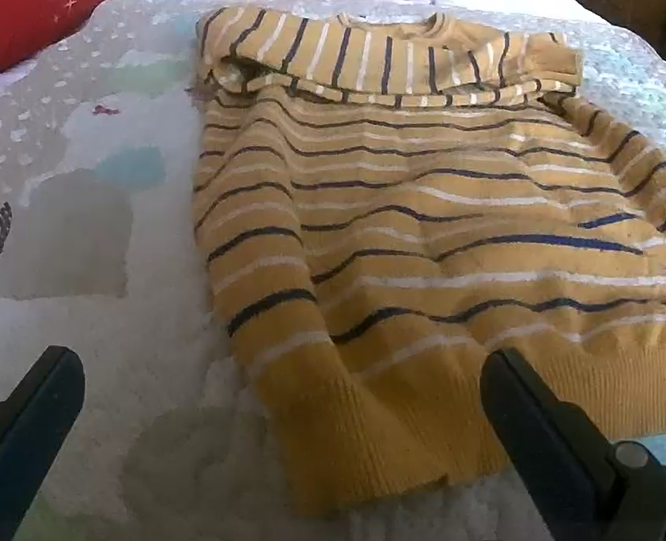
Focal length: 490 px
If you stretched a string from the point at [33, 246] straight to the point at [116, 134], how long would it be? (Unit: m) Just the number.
0.136

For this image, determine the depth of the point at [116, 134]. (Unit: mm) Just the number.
335

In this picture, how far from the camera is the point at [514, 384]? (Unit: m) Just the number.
0.097

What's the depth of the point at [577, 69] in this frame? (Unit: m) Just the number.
0.362

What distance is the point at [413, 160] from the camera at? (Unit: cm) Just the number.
31.4

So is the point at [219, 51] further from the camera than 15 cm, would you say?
yes

